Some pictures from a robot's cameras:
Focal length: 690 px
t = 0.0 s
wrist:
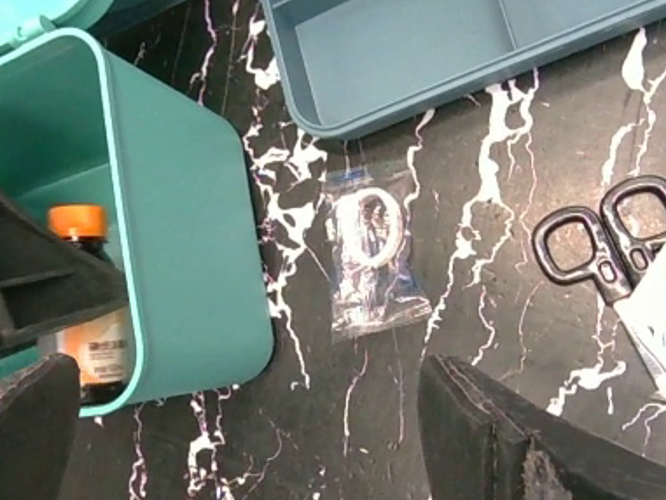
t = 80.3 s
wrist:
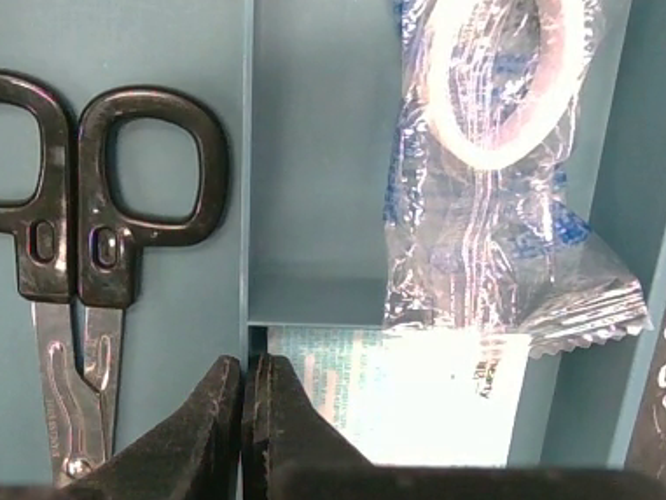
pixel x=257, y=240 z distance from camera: 145 mm
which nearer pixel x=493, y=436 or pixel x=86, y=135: Pixel x=86, y=135
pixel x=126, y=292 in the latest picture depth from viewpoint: 144 mm
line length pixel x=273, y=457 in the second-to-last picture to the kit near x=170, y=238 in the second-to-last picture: 141 mm
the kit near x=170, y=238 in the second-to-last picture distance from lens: 284 mm
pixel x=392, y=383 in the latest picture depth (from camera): 155 mm
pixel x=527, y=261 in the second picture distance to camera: 143 mm
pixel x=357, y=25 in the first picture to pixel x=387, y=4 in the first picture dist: 18 mm
